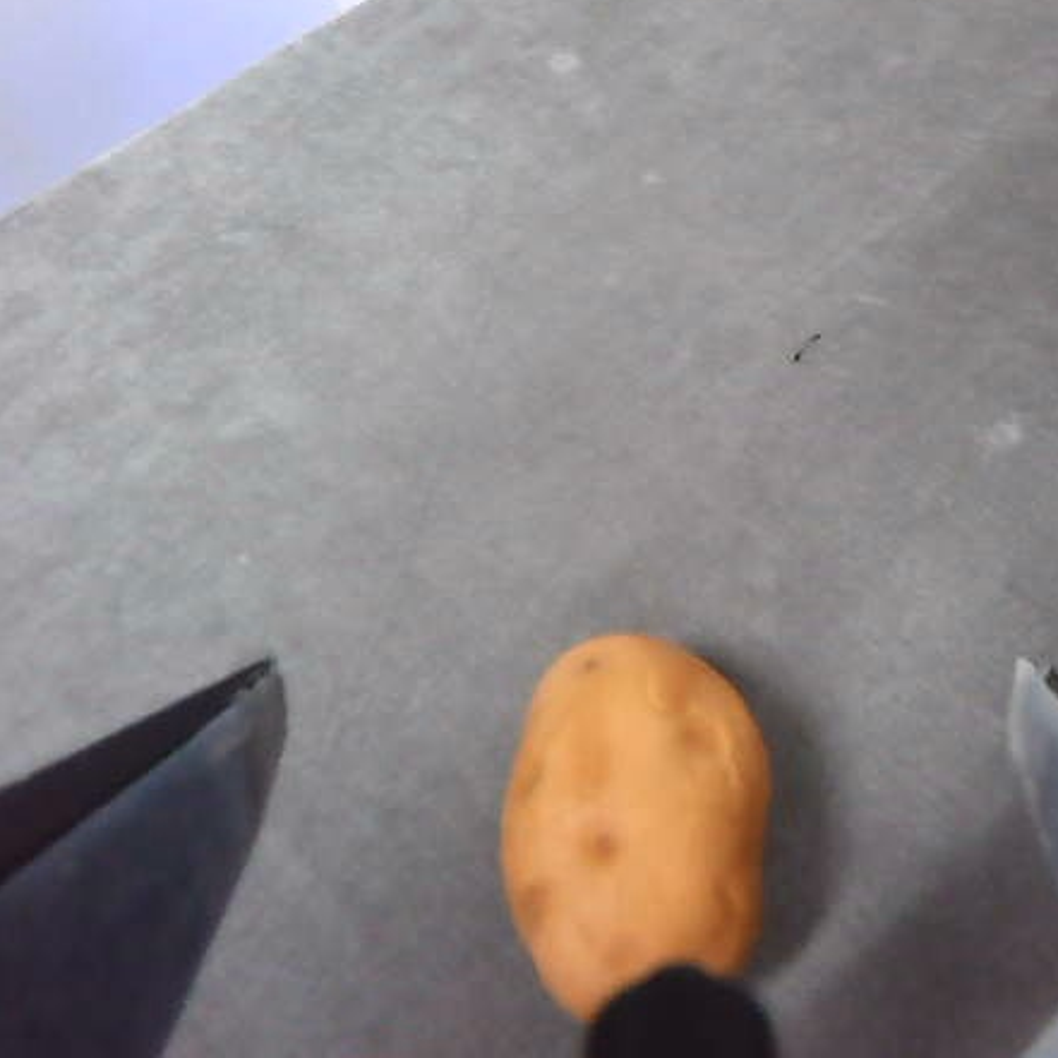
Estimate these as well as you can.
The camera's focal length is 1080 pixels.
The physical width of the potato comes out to 6.2cm.
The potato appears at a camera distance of 23.5cm.
